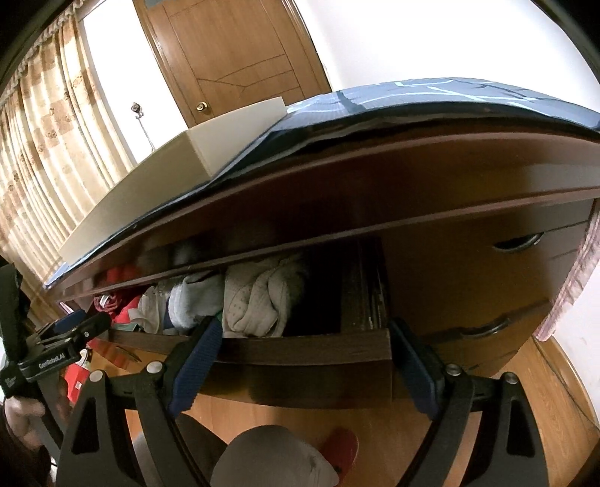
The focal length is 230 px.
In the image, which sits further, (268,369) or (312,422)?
(312,422)

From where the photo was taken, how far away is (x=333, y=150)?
91 millimetres

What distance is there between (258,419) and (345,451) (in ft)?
1.11

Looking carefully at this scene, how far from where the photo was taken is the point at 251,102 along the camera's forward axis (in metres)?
1.10

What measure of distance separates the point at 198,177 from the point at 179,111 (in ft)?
4.59

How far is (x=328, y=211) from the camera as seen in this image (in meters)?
0.11

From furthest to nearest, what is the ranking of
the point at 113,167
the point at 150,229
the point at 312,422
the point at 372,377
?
the point at 113,167 > the point at 312,422 > the point at 150,229 > the point at 372,377

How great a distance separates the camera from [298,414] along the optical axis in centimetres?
66.3

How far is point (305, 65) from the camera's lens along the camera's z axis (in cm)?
101.2

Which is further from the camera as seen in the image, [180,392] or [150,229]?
[150,229]

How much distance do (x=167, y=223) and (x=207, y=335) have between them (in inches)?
2.78

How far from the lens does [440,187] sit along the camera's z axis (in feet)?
0.29

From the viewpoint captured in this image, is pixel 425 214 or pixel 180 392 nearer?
pixel 180 392

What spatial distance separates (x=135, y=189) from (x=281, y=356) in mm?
134

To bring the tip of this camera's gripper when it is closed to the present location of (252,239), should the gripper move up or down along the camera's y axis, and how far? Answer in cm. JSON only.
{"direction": "up", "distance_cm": 4.7}

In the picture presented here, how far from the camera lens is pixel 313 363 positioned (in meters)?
0.09

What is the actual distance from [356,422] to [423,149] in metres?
0.76

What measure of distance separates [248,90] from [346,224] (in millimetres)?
1383

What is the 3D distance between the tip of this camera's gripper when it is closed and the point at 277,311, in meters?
0.04

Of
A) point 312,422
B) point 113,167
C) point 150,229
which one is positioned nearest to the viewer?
point 150,229

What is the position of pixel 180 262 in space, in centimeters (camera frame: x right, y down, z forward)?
(-8.4, 0.3, 14.3)

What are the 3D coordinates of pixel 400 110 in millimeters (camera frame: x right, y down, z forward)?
(46, -71, 88)

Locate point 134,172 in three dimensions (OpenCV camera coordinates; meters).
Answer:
(-0.104, -0.053, 0.109)

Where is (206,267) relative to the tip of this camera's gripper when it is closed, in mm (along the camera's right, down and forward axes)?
(-64, -31, 13)

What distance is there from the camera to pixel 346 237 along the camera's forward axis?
4.55 inches

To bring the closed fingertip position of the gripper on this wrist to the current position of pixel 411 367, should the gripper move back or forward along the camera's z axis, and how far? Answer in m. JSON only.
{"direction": "back", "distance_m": 0.050}

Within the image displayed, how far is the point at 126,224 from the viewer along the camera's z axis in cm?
14.1
